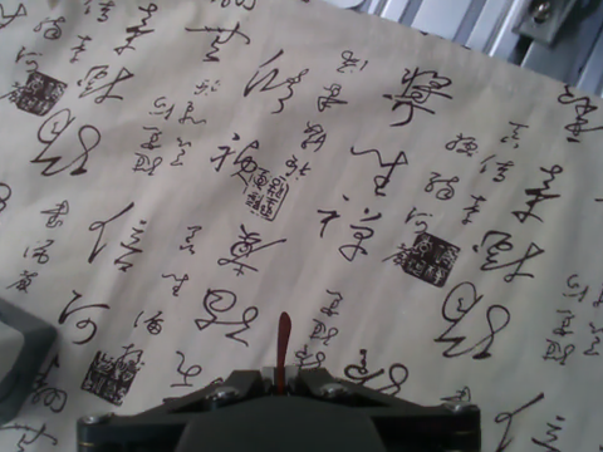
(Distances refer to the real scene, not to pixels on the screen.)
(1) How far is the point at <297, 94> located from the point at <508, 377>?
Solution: Best guess: 23.4 centimeters.
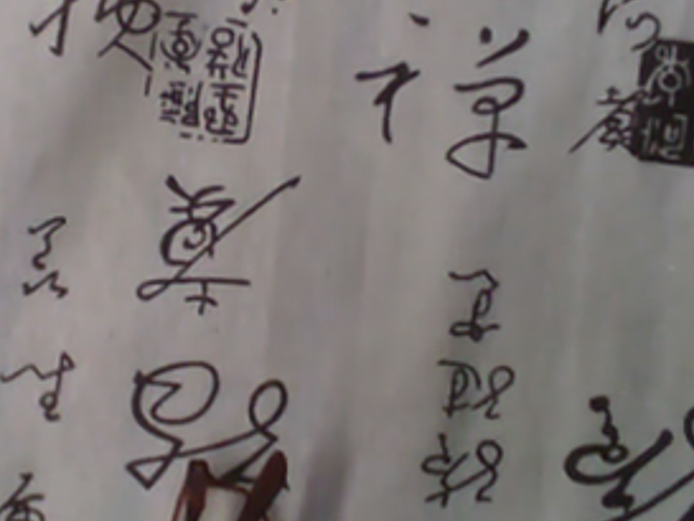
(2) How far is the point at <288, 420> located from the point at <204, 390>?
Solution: Best guess: 2.2 centimeters.
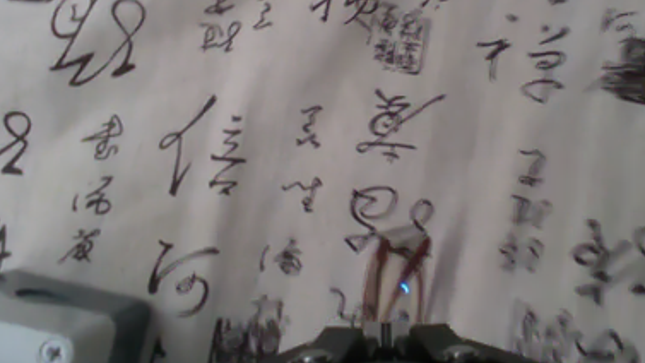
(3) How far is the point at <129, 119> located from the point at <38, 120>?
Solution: Best guess: 4.3 centimeters.
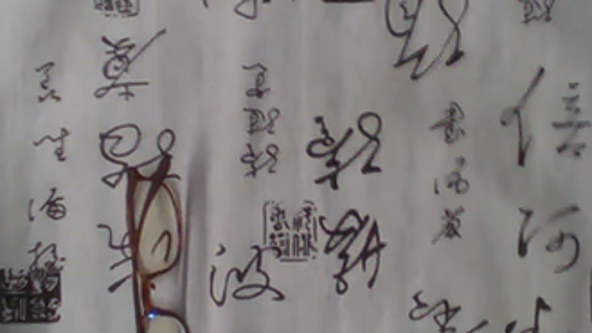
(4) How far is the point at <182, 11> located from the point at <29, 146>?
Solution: Best guess: 10.5 centimeters.
